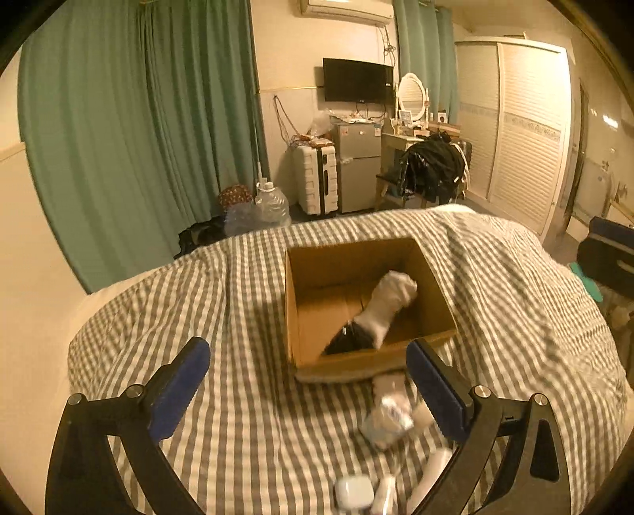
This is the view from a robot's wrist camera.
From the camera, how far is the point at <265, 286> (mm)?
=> 452 mm
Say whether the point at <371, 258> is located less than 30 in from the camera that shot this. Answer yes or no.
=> Yes
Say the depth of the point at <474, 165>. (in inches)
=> 83.5 in
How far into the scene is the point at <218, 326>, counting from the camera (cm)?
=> 36.9 cm
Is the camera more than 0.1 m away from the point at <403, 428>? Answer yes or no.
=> Yes
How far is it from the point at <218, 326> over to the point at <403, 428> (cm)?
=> 30.9 cm
